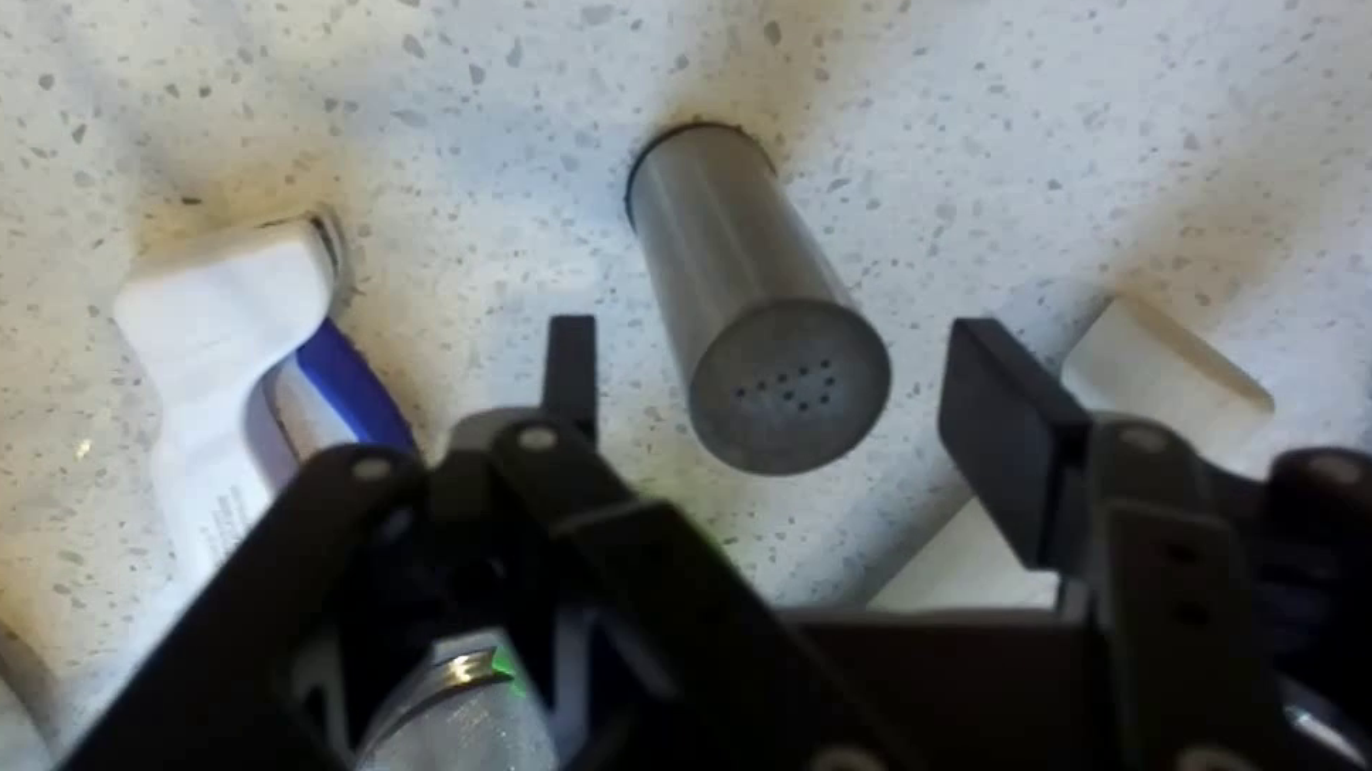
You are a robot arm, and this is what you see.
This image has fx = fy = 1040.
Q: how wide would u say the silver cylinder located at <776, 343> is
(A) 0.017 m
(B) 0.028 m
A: B
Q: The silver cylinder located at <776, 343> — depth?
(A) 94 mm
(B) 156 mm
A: B
